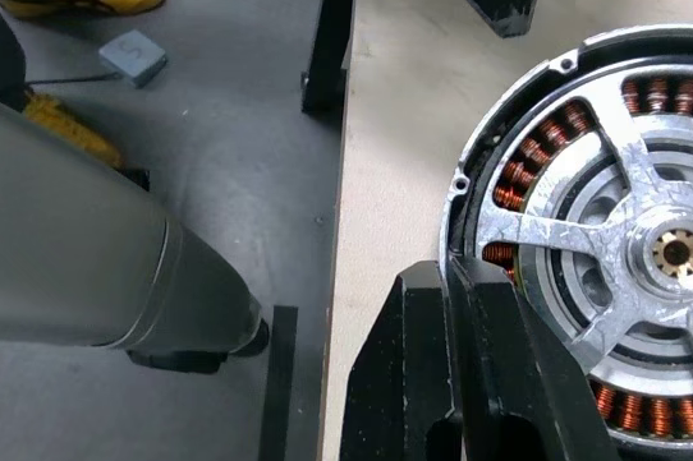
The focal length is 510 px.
What's the minimum gripper opening that fits around the small grey box near column 134, row 54 in millimetres? Reply in plain English.
Answer:
It measures about 88 mm.
For the small grey box near column 134, row 54 and the motor housing near column 526, row 179, which is farther from the camera? Reply in plain English.
Answer:
The small grey box is the farther one.
How far does the spoked rotor near column 680, row 254 lie from the point of view of this shot in millimetres? Reply in plain English.
Answer:
I'd estimate 100 mm.
Q: distance between the small grey box near column 134, row 54 and the spoked rotor near column 680, row 254 in millimetres? Reply in plain English.
Answer:
approx 902 mm
